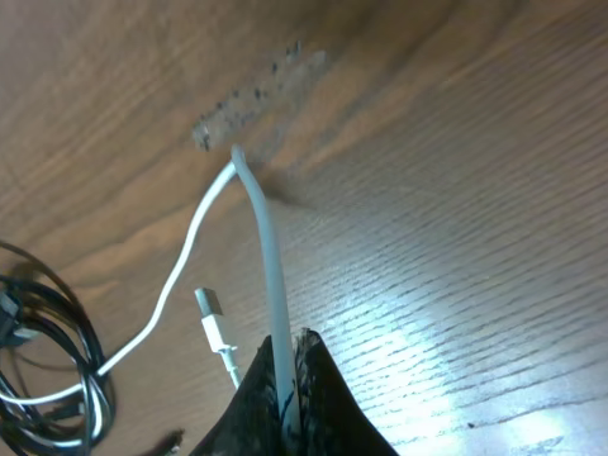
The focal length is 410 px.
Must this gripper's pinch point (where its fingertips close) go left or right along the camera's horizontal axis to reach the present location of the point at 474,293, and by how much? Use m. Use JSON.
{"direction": "right", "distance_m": 0.089}

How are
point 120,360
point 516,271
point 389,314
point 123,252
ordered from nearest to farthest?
point 516,271 → point 389,314 → point 123,252 → point 120,360

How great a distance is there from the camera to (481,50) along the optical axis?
18.1 cm

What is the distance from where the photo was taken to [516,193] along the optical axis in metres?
0.192

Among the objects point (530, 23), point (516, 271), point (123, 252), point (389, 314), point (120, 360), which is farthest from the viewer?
point (120, 360)

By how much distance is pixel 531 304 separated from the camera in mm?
202

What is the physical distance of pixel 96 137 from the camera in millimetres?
237

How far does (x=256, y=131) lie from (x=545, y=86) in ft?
0.434

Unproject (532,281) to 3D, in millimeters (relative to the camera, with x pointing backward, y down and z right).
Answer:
(-199, 25, 108)

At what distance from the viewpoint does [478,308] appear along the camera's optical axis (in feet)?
0.683

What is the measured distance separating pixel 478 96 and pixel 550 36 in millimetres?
35

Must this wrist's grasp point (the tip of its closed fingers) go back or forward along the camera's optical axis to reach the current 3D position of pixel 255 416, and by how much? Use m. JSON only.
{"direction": "back", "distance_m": 0.032}

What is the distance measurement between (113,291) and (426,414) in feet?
0.666

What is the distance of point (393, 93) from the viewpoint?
7.63 inches

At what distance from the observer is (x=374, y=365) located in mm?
229

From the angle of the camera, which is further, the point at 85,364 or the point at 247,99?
the point at 85,364

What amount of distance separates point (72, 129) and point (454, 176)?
0.712 feet

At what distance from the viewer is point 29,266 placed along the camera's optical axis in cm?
27.3

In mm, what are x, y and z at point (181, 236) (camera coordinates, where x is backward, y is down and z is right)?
(-239, 5, -72)

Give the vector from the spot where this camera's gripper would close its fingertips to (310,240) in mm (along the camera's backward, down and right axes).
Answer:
(-126, -28, 9)

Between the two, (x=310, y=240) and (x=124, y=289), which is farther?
(x=124, y=289)

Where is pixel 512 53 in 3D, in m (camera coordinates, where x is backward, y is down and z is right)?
(-0.179, -0.075, 0.089)

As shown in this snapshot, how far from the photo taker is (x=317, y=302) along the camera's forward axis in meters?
0.228

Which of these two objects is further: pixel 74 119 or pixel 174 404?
pixel 174 404

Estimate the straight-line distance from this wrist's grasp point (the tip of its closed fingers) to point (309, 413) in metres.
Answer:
0.028

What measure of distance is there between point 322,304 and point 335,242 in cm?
3.6

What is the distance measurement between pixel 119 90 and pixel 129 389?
197 millimetres
